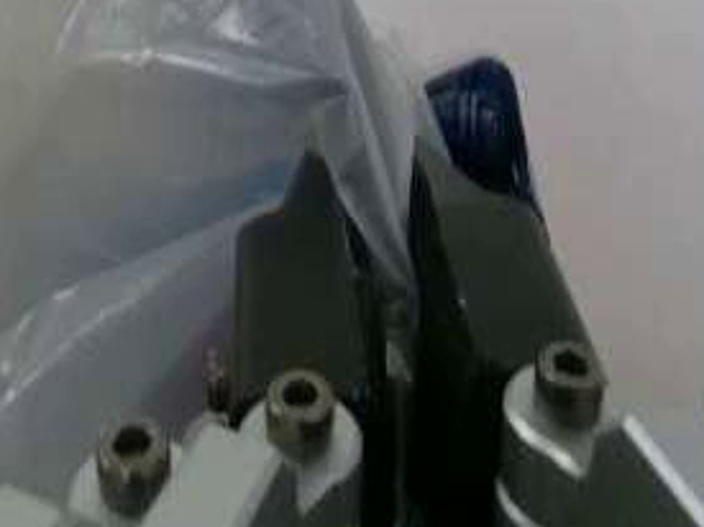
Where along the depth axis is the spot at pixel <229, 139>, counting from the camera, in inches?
5.4 in.
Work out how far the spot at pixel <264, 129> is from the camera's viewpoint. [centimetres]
13.5 cm.
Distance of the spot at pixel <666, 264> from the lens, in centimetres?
39.9 cm.
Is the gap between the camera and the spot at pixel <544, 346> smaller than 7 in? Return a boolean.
True
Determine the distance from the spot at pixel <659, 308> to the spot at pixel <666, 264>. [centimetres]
1.6 cm.
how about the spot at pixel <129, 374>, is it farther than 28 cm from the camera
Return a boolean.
False
